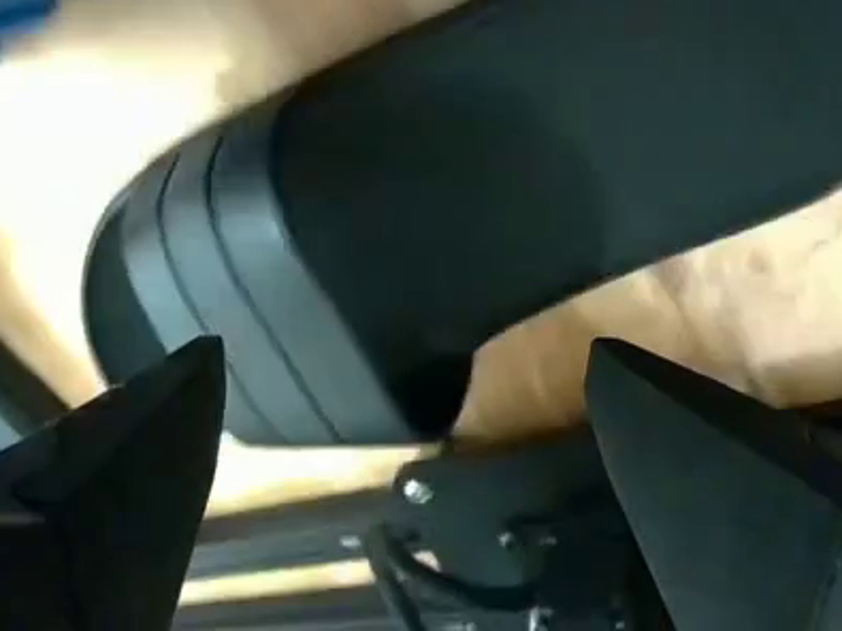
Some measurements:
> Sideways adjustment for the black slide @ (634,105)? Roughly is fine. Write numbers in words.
Right by fifty-six millimetres
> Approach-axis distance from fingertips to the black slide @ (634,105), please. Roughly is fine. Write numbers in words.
Seventy millimetres
